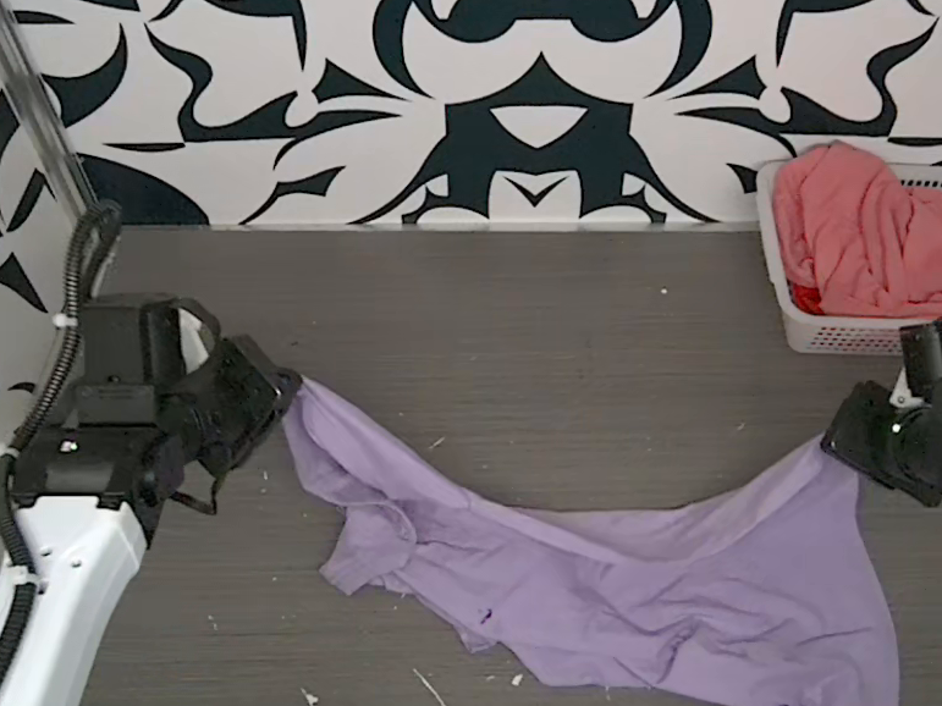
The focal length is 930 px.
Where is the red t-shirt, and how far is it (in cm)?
(803, 298), 112.8 cm
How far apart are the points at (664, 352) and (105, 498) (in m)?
0.72
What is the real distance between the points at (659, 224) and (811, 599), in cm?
56.2
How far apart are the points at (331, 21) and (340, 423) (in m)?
0.49
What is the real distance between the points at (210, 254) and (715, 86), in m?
0.69
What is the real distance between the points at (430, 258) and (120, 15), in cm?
47.4
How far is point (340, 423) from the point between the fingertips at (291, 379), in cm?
6.5
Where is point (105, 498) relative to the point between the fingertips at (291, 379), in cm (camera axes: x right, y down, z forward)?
-4.3, 5.1, -27.9
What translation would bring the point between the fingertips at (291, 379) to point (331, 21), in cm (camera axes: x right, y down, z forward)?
-1.0, -39.2, 25.3
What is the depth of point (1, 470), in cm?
54.7
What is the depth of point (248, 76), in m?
1.10
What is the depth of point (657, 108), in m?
1.13
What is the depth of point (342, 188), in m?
1.23
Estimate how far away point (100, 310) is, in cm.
58.1
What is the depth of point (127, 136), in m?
1.16
